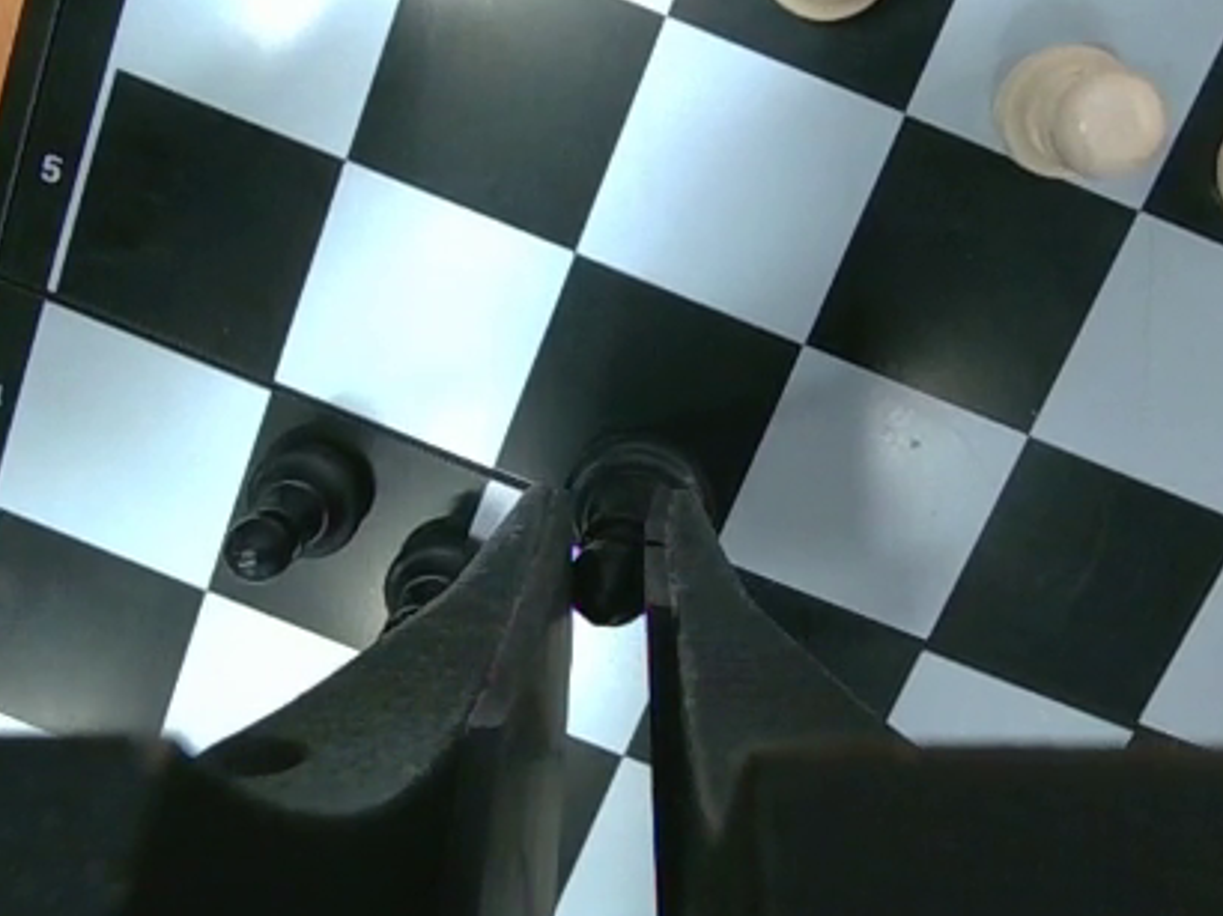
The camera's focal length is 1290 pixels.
Q: gripper aperture needed for the black chessman located at x=311, y=490 (millimeters)?
A: 15 millimetres
Q: Depth of the black chessman located at x=311, y=490 from the viewer (millimeters)?
A: 166 millimetres
Q: i need the depth for the board
(Unit: millimeters)
A: 163 millimetres
